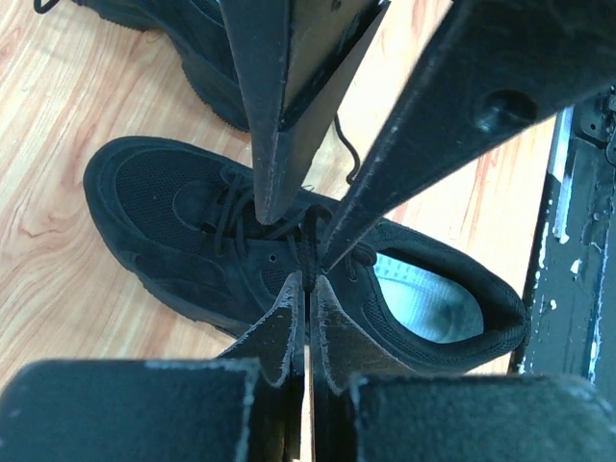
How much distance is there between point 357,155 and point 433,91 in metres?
0.284

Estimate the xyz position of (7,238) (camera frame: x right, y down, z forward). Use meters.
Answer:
(-0.199, 0.005, 0.275)

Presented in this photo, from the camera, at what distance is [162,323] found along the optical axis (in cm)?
28.5

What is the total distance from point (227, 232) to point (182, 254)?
1.18 inches

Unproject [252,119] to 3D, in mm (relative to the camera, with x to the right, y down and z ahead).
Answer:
(-12, -25, 93)

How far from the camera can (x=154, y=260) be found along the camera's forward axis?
24.2 centimetres

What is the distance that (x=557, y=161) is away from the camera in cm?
38.8

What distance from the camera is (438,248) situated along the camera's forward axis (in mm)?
242

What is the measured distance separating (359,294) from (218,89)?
0.176 metres

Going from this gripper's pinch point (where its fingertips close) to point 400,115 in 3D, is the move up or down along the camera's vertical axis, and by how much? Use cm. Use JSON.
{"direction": "up", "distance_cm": 3.8}

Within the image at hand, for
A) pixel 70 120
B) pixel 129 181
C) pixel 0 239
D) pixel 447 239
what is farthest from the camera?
pixel 447 239

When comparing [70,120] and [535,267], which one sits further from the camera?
[535,267]

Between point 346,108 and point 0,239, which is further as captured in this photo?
point 346,108

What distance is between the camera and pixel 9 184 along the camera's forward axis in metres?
0.282

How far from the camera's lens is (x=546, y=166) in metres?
0.383

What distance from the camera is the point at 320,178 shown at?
33.2 cm

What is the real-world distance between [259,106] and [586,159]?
1.368ft

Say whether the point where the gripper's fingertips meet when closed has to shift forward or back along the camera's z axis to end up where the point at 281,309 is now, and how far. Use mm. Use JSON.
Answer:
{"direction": "back", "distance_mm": 42}

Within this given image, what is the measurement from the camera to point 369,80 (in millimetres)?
360

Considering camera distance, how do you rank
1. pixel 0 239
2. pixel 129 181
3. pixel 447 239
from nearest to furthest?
pixel 129 181
pixel 0 239
pixel 447 239

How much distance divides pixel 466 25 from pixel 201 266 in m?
0.207

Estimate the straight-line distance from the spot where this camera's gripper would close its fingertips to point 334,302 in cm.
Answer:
3.4

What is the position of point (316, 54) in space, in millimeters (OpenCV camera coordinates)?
(2, -36, 85)

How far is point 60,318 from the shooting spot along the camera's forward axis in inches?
10.72

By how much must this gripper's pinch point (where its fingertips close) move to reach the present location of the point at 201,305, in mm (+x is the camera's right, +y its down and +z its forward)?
(-65, 26, 104)

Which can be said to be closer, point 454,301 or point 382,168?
point 382,168

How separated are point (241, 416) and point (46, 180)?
1.030 ft
